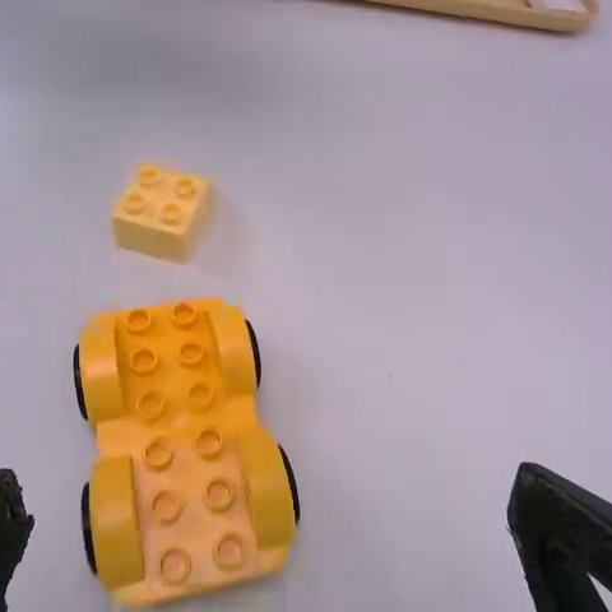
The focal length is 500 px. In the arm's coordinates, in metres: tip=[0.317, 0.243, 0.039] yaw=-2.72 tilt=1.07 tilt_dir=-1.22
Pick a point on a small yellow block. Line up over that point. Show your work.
Small yellow block: at (162, 209)
Where the gripper would land: (241, 549)
Gap right in the image ≈ -0.036 m
Gap up in the image ≈ 0.128 m
Image right, in the arm's axes = (cos(yaw), sin(yaw)) = (cos(-2.72), sin(-2.72)) = (-0.912, -0.409)
Image up, in the arm's axes = (-sin(yaw), cos(yaw)) = (0.409, -0.912)
Move = gap right * image right + gap up * image up = -0.036 * (-0.912, -0.409) + 0.128 * (0.409, -0.912) = (0.085, -0.102) m
Target = tip + move = (0.317, 0.243) + (0.085, -0.102) = (0.402, 0.141) m
Distance to move = sqrt(0.085^2 + (-0.102)^2) = 0.133 m
Already lined up (within 0.02 m)? 0.133 >= 0.02, so no
